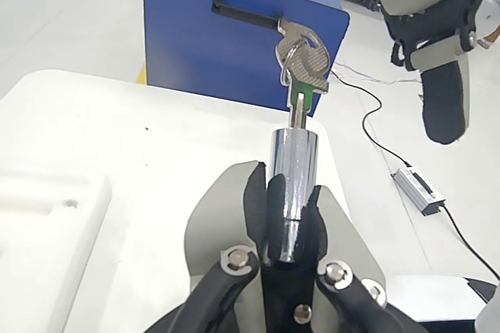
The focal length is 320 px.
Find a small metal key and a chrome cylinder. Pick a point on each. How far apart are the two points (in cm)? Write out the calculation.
Small metal key: at (303, 57), depth ≈ 13.5 cm
Chrome cylinder: at (294, 145), depth ≈ 11.9 cm
Offset across the image ≈ 4.1 cm
Depth offset = 13.5 − 11.9 = 1.6 cm
Distance = √(offset across the image² + depth offset²) = √(4.1² + 1.6²) = 4.4 cm
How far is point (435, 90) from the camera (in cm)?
16.4
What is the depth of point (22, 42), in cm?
157.3
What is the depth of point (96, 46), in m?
1.728
